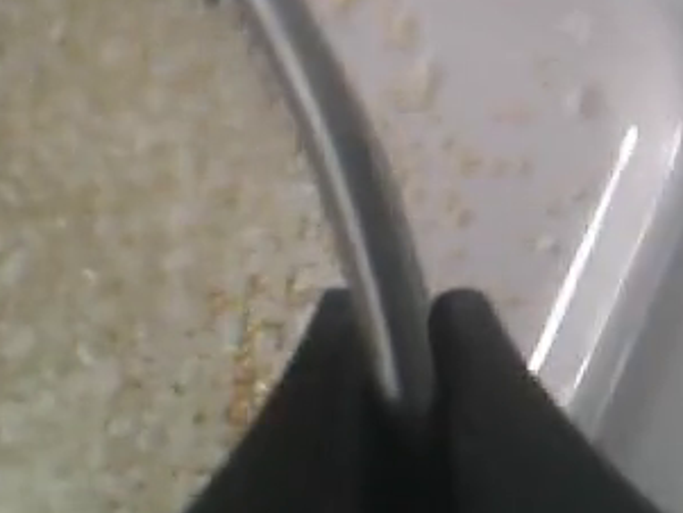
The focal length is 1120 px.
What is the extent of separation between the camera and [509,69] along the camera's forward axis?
0.213 m

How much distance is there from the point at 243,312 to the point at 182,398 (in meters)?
0.012

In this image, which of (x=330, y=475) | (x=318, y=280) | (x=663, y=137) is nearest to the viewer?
(x=330, y=475)

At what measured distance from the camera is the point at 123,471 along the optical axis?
13.6cm

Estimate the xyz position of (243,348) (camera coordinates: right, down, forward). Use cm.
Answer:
(-1.1, 1.1, 13.5)

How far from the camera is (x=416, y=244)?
21.3 cm

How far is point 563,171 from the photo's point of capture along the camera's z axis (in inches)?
8.18

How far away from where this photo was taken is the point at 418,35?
0.715 feet

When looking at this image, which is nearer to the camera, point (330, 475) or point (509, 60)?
point (330, 475)

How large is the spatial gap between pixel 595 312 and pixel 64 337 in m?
0.103

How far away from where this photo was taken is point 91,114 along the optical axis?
0.141 meters

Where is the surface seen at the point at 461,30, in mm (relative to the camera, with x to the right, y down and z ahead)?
(24, -44, 216)

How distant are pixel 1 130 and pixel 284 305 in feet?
0.139

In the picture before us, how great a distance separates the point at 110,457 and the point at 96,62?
4.8cm

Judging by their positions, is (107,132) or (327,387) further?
(107,132)

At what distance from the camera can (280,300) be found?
135 millimetres

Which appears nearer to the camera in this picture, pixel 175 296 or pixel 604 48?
pixel 175 296

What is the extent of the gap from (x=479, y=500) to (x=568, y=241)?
123mm

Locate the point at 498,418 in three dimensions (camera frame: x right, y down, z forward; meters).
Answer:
(0.014, 0.014, 0.099)

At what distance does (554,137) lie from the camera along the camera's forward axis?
0.209 metres

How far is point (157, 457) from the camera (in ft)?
0.445

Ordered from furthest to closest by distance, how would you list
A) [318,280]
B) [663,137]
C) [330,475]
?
[663,137] > [318,280] > [330,475]
